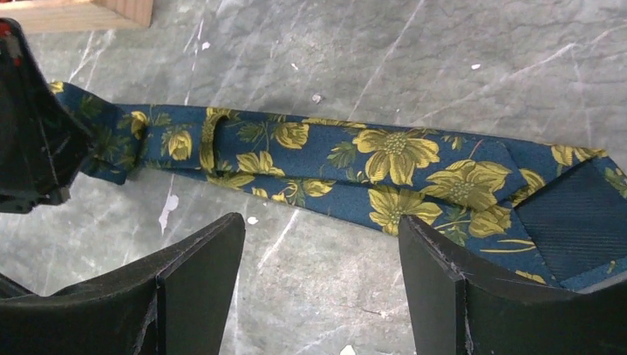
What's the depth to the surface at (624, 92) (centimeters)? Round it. 17 centimeters
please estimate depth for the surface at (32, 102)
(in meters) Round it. 0.20 meters
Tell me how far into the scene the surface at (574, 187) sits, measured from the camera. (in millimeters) 174 millimeters
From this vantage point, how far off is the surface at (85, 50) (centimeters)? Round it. 37 centimeters
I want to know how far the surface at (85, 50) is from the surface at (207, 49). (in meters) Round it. 0.16 meters
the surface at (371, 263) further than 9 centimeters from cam yes
